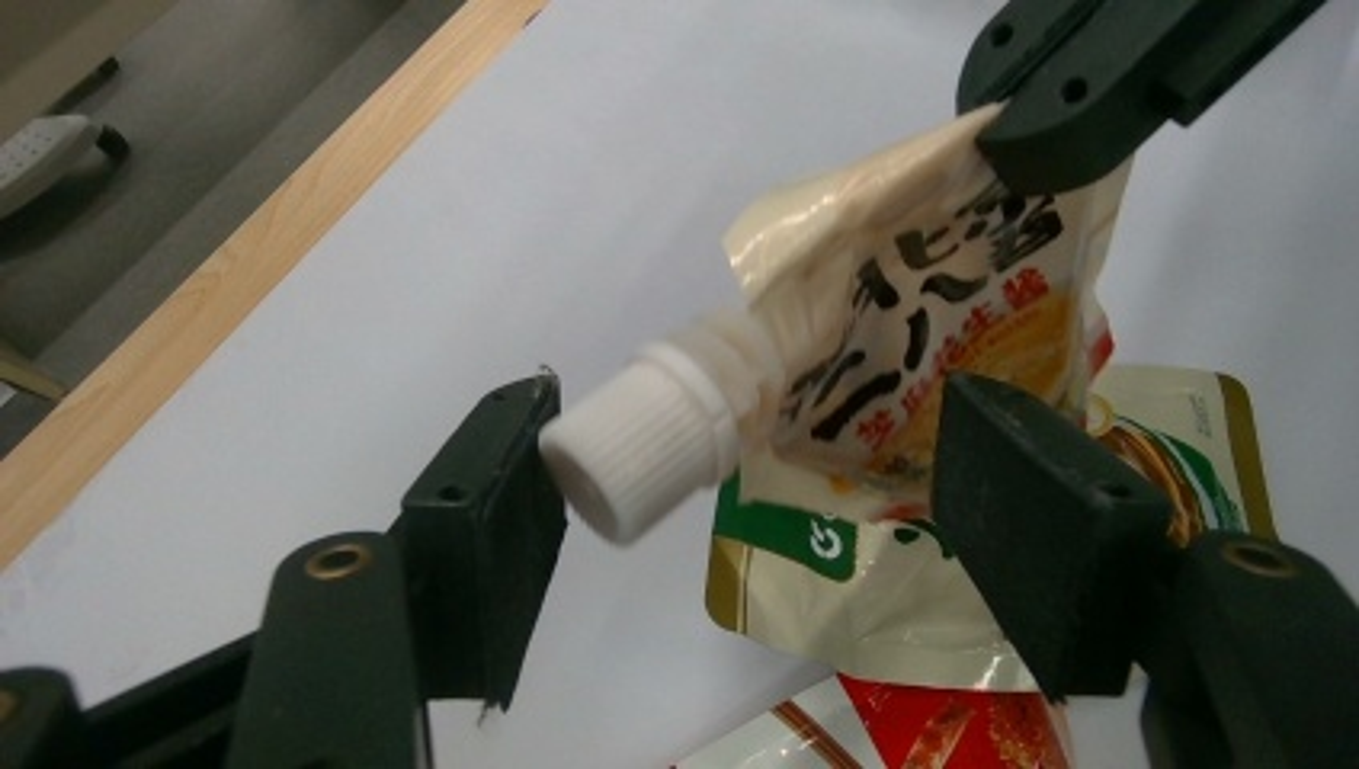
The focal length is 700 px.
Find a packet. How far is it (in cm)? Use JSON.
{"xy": [857, 722], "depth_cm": 20.7}
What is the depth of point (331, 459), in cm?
30.3
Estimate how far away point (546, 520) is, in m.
0.088
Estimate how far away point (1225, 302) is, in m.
0.260
